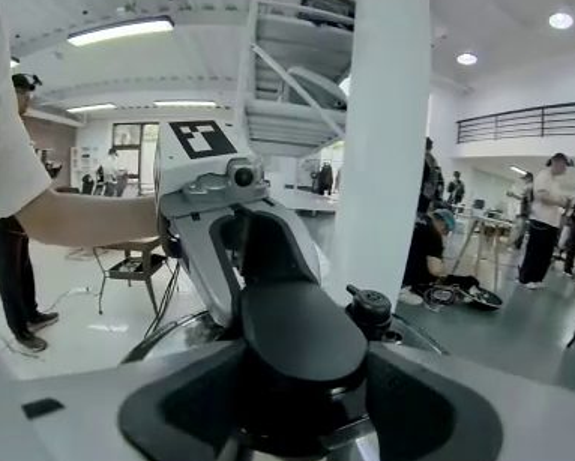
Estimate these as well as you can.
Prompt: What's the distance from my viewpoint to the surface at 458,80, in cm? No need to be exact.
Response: about 475 centimeters

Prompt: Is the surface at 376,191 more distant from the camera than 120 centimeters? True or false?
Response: false

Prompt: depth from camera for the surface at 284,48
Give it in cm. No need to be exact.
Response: about 106 centimeters

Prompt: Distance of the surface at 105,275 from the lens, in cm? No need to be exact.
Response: about 164 centimeters

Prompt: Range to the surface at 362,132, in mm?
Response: about 727 millimeters

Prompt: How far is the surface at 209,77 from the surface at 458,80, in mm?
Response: about 6540 millimeters

